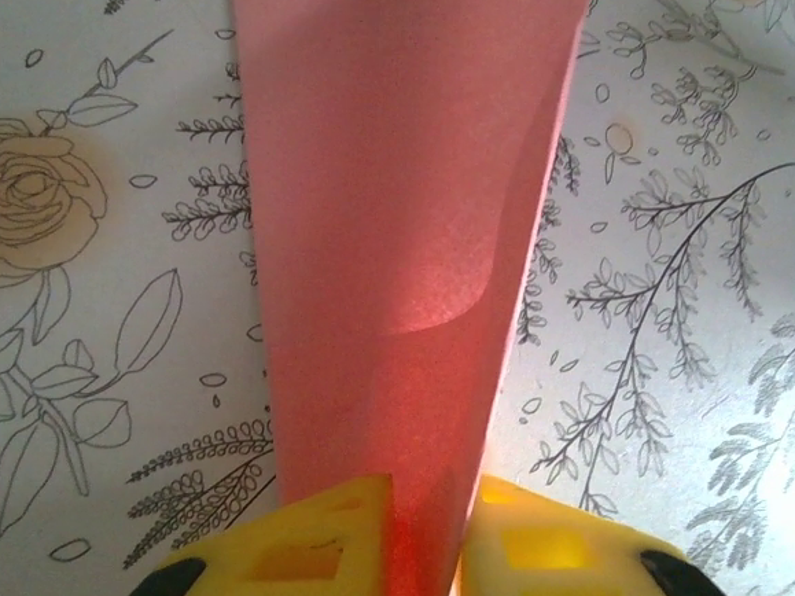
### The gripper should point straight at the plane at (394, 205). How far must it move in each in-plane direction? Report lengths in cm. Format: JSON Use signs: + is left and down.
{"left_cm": 0.6, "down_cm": -4.1}

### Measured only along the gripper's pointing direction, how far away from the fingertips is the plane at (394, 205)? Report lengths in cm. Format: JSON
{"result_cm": 3.9}

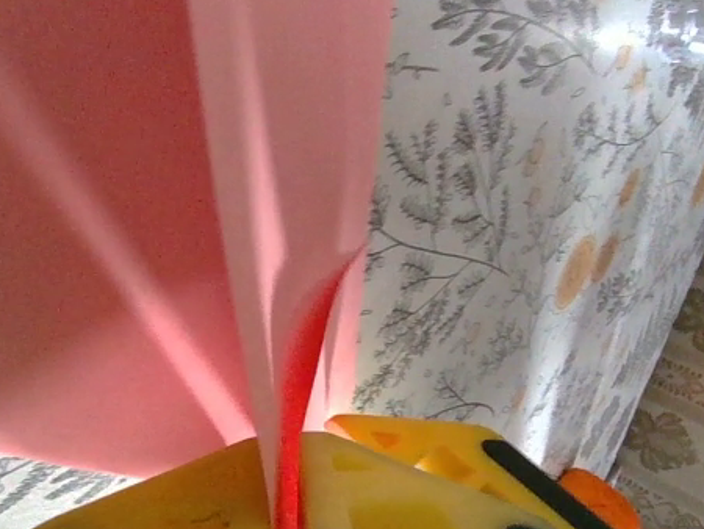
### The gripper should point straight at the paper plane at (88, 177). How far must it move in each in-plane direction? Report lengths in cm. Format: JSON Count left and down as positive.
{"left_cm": 3.1, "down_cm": -4.0}

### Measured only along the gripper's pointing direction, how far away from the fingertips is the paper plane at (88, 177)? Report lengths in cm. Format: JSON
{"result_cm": 1.9}

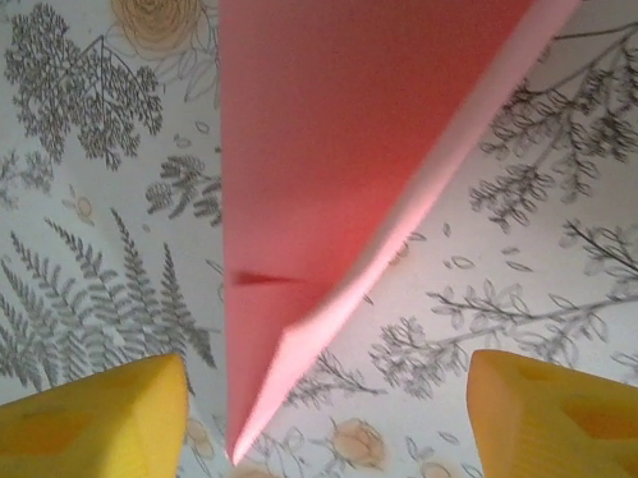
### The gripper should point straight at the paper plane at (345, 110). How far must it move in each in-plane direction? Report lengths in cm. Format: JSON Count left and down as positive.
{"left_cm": -0.6, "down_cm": -3.2}

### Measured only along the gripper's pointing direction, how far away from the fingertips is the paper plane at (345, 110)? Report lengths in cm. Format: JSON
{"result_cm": 6.6}

